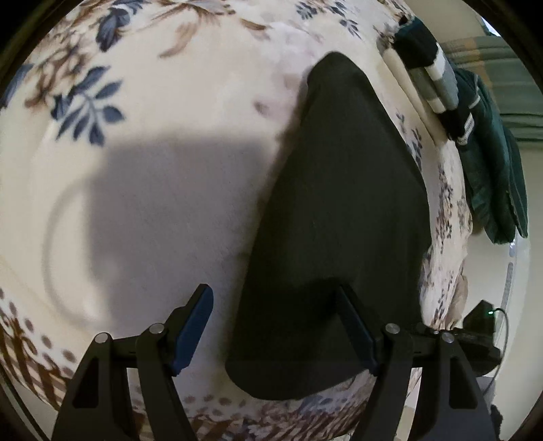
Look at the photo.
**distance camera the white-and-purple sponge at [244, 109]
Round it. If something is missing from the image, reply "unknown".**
unknown

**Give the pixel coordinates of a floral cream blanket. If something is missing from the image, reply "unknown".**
[169, 101]

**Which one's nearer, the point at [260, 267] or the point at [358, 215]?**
the point at [260, 267]

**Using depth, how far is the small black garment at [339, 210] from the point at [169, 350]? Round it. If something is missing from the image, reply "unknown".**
13 centimeters

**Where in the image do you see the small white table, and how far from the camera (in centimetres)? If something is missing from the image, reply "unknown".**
unknown

